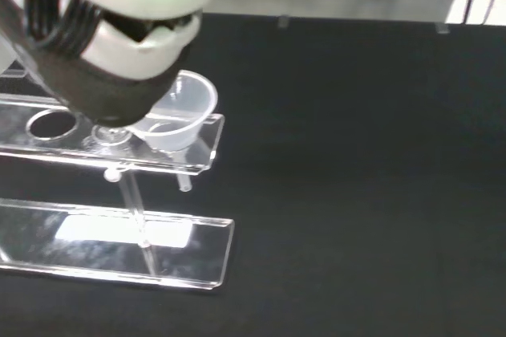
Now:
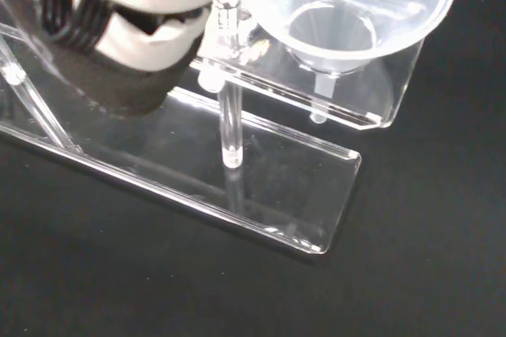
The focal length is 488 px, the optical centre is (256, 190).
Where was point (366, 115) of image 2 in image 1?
[197, 165]
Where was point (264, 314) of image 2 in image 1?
[185, 335]
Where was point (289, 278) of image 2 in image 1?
[199, 307]
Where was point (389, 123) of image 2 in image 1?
[208, 167]
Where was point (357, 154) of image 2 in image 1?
[230, 220]
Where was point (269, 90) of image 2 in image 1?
[146, 166]
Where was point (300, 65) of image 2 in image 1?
[159, 150]
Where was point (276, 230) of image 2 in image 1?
[184, 279]
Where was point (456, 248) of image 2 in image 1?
[306, 261]
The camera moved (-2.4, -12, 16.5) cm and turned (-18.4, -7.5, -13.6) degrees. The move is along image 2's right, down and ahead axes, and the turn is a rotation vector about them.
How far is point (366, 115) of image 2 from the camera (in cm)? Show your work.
Same point in image 1: (197, 165)
Lens distortion: small
Without the rotation = (197, 165) rotated by (18.4, 7.5, 13.6) degrees = (287, -5)
Parallax in y = -5 - 115 = -120 px
Pixels from centre = -5 - 190 = -195 px
Depth = (focal length * move down - pixels from centre * move ahead) / parallax = (488 * (-12) - (-195) * 16.5) / (-120) = (-5856 - (-3217.5)) / (-120) = -2638.5 / (-120) = 22.0 cm
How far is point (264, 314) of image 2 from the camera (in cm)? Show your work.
Same point in image 1: (185, 335)
Lens distortion: small
Without the rotation = (185, 335) rotated by (18.4, 7.5, 13.6) degrees = (238, 163)
Parallax in y = 163 - 314 = -151 px
Pixels from centre = 163 - 190 = -27 px
Depth = (focal length * move down - pixels from centre * move ahead) / parallax = (488 * (-12) - (-27) * 16.5) / (-151) = (-5856 - (-445.5)) / (-151) = -5410.5 / (-151) = 35.8 cm
